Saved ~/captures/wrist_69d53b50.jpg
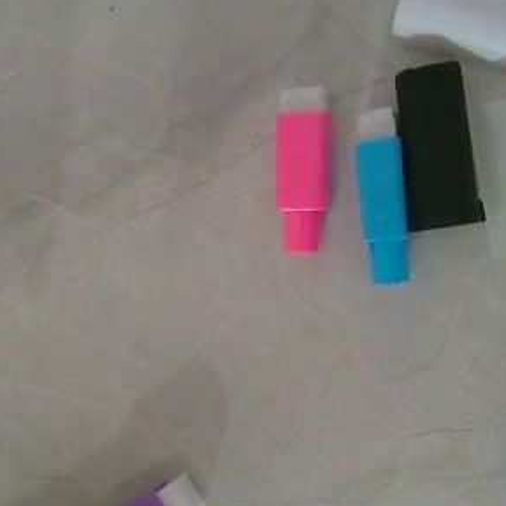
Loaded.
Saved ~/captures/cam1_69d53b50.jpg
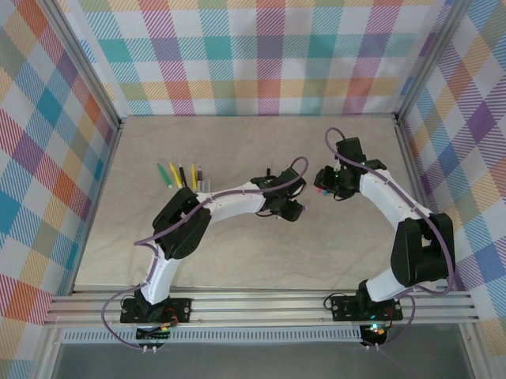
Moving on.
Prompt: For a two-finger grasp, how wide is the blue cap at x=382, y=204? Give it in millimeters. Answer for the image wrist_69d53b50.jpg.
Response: 10

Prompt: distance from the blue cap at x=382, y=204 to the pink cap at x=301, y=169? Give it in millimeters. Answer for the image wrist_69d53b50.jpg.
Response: 22

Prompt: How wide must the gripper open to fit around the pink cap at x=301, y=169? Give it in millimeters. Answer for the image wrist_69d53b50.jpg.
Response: 13

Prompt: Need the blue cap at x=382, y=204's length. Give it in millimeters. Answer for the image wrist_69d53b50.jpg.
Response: 42

